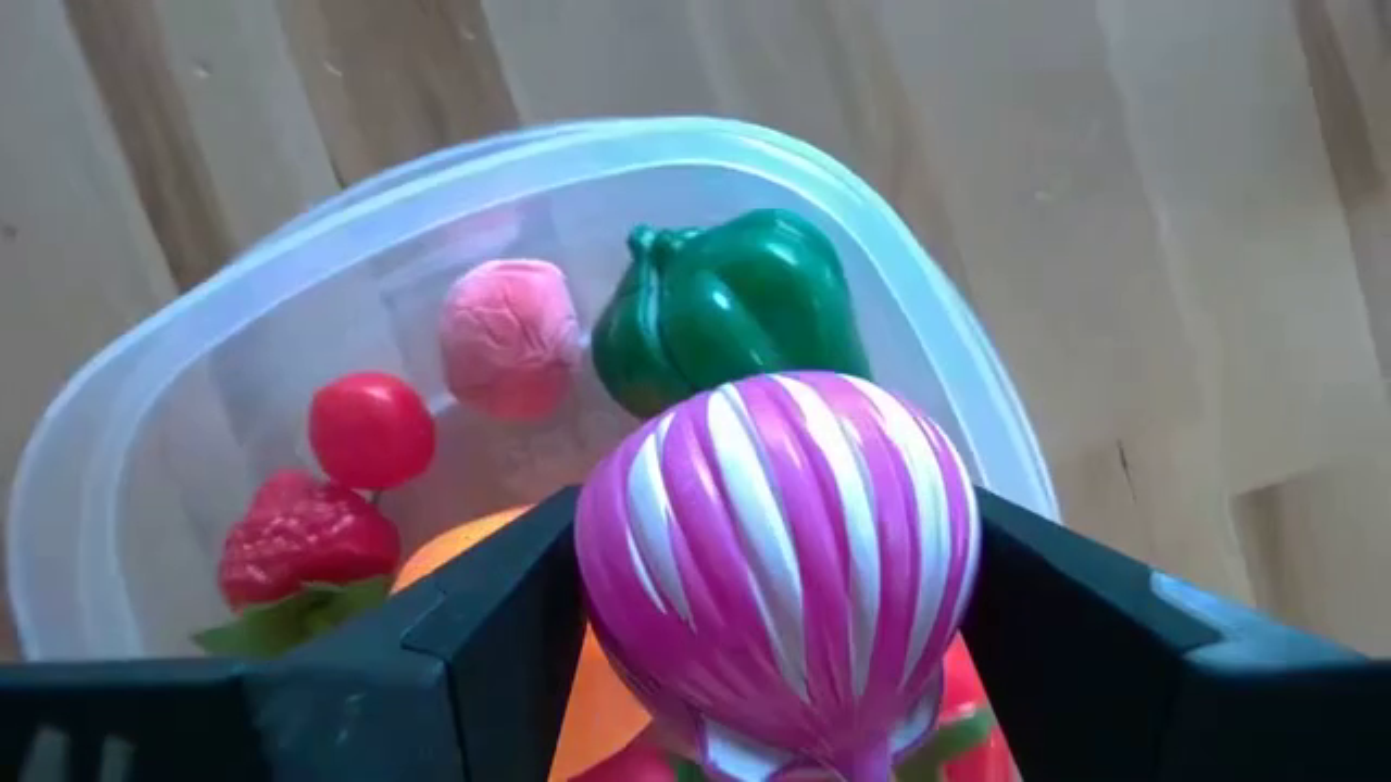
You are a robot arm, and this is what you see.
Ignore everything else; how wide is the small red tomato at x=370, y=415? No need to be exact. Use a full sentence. From the image, the width of the small red tomato at x=370, y=415 is estimated at 22 mm.
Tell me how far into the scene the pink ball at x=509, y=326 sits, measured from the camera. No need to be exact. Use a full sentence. The pink ball at x=509, y=326 has a depth from the camera of 137 mm.
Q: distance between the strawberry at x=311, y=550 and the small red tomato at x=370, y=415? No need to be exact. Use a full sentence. The real-world distance between the strawberry at x=311, y=550 and the small red tomato at x=370, y=415 is approximately 28 mm.
